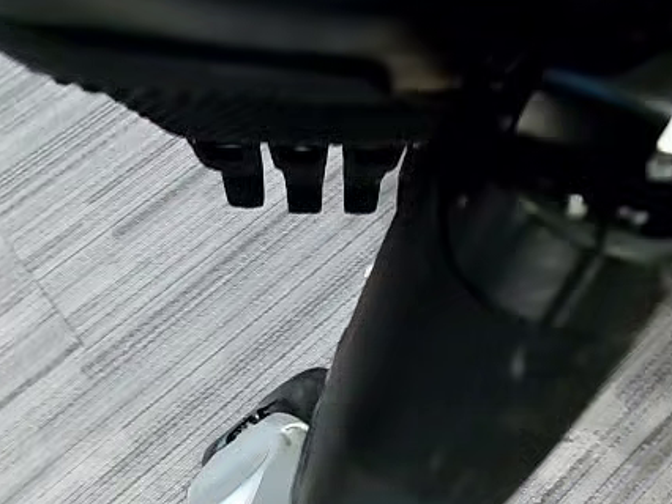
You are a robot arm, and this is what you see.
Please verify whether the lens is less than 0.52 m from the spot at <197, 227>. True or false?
false
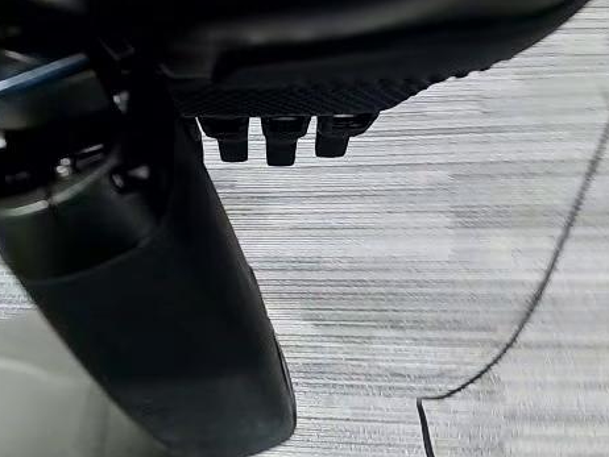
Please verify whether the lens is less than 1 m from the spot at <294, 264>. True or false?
true
